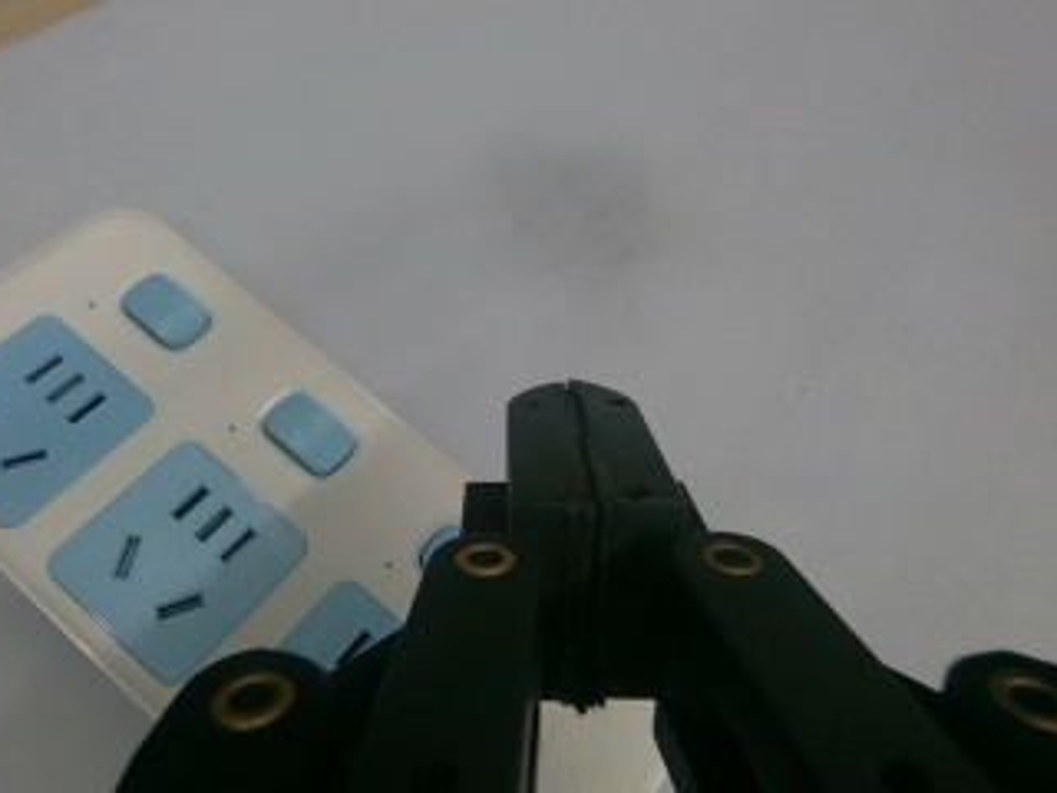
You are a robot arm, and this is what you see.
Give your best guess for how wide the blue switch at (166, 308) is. 12 mm.
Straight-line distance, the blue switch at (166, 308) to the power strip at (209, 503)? 45 mm.
